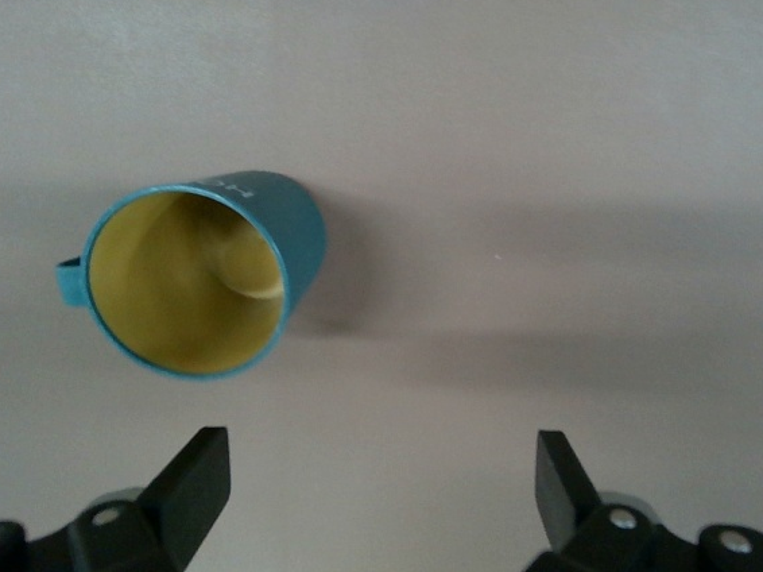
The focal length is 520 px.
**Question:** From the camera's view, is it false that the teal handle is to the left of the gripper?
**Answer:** no

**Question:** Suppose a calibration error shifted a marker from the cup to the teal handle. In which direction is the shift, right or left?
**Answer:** left

